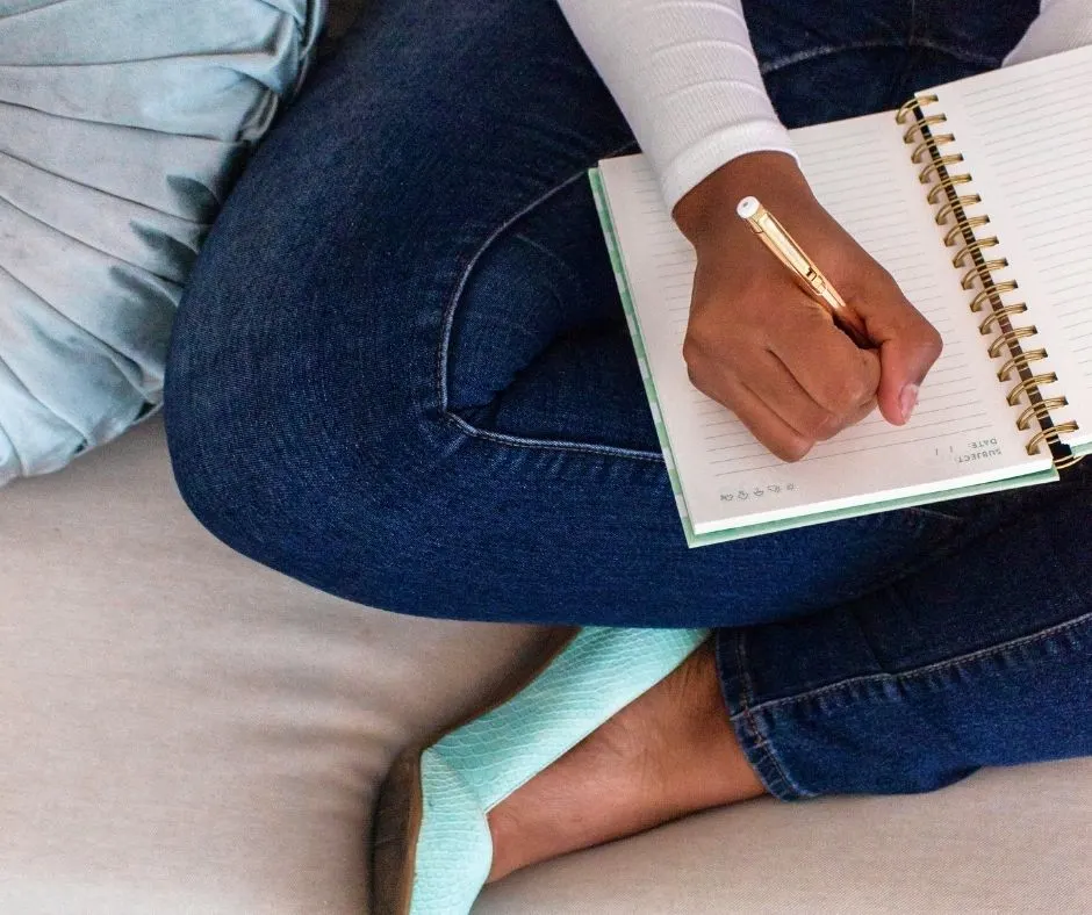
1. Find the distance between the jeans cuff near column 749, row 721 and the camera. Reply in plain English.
The depth is 847 mm.
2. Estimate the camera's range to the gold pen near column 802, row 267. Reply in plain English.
About 660 mm.
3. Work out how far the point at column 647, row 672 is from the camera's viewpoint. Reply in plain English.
About 888 mm from the camera.
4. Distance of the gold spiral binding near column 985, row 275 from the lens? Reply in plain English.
Depth: 728 mm.
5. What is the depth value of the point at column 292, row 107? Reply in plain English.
It's roughly 853 mm from the lens.
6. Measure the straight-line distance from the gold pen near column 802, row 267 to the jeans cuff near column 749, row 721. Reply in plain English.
287 mm
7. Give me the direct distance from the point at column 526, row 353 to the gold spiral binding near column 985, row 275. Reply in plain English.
I'd say 220 mm.
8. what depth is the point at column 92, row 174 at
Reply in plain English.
About 785 mm from the camera.
